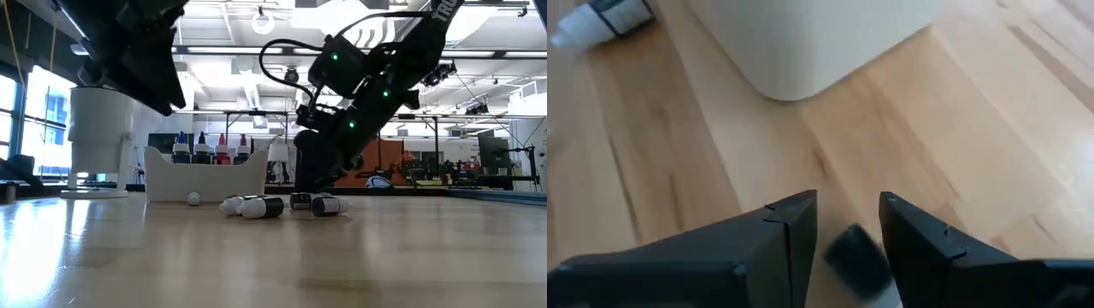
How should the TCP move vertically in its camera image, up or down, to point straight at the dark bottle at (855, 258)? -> down
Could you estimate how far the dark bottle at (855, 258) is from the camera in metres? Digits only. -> 0.110
